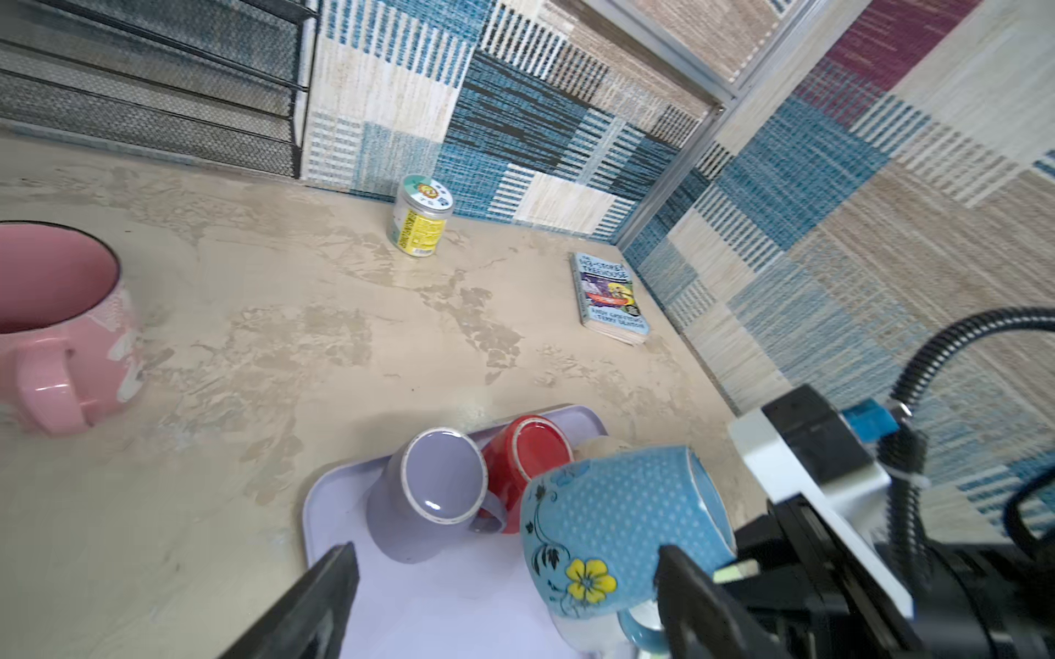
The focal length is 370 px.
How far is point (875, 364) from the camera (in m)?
0.615
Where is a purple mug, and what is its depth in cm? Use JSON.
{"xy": [426, 497], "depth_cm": 28.3}
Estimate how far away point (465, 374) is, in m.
0.485
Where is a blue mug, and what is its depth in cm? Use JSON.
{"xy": [602, 511], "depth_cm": 20.3}
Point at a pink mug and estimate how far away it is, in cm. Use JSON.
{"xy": [71, 353], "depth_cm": 23.2}
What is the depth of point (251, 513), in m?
0.299
